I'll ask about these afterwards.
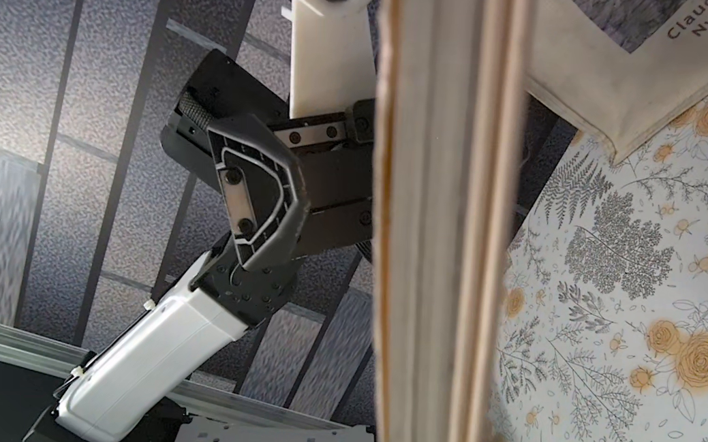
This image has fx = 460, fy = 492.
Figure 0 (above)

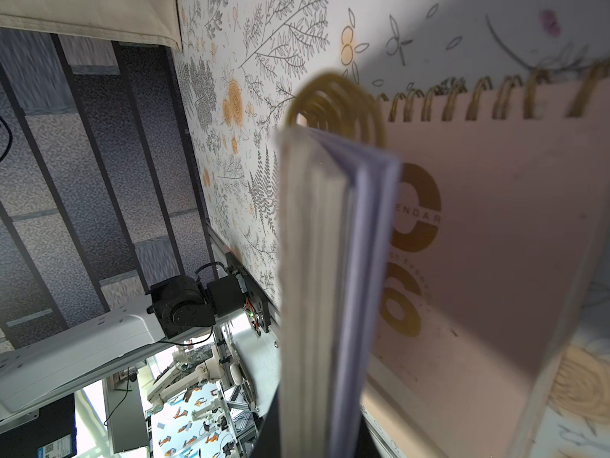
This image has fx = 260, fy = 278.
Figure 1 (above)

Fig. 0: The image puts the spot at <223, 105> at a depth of 0.30 meters.
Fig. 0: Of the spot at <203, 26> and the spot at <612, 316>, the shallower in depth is the spot at <612, 316>.
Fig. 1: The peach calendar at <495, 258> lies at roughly 0.10 meters from the camera.
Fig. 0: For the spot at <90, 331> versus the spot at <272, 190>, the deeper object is the spot at <90, 331>.
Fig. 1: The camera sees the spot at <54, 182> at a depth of 0.54 meters.
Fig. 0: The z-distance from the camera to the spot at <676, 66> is 0.41 meters.
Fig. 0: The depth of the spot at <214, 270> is 0.34 meters.
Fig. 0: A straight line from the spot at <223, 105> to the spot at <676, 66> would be 0.41 meters long.
